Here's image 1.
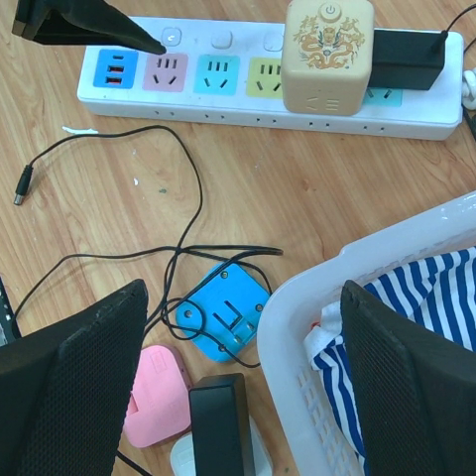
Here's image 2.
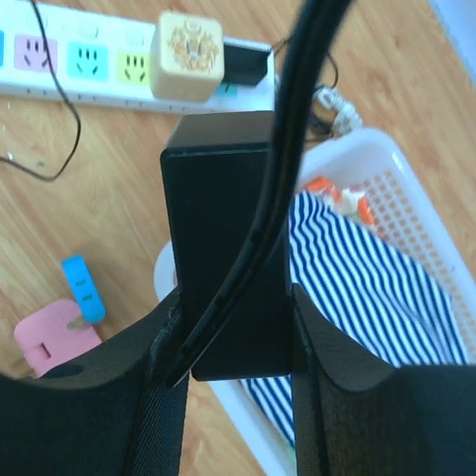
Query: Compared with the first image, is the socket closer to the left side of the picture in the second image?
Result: Yes.
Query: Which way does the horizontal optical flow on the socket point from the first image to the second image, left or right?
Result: Left.
